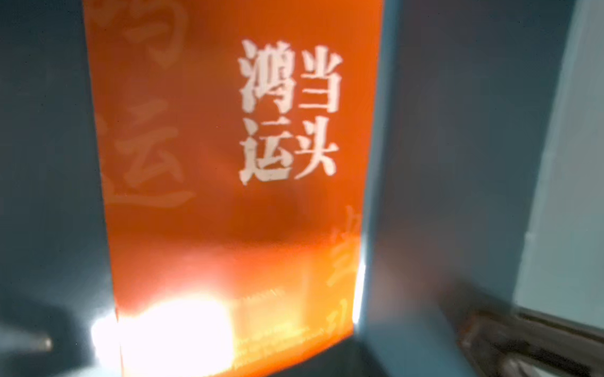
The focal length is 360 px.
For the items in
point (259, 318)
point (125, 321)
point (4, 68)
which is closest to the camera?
point (4, 68)

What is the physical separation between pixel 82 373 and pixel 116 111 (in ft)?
0.241

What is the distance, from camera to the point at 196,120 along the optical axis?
10.6cm

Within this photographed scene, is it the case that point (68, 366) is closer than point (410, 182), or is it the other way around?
point (68, 366)

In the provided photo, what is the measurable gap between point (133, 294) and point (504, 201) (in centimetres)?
11.9

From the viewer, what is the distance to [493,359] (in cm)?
11.6

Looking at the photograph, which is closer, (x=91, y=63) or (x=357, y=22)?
(x=91, y=63)

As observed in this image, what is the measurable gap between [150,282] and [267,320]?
0.048 metres

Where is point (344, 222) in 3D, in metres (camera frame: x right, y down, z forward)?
(0.016, 0.013, 0.146)

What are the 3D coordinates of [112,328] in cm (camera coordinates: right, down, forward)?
(-5.8, 4.0, 10.1)

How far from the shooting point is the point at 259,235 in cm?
12.4

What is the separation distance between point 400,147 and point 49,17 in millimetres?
118

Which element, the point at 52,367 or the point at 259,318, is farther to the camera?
the point at 259,318

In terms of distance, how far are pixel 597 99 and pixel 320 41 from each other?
8.60 inches

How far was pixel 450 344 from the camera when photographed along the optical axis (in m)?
0.131

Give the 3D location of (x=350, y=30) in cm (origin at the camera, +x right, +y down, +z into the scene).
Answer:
(1.6, -5.1, 13.1)

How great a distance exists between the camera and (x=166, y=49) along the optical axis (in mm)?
98

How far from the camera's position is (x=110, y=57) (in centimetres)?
9.0

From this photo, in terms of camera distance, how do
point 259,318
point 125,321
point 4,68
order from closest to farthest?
1. point 4,68
2. point 125,321
3. point 259,318

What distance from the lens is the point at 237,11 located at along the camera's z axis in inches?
4.22

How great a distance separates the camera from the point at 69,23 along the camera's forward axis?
85 millimetres

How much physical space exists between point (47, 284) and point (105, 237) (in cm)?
1.9

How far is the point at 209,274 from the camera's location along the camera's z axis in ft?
0.381
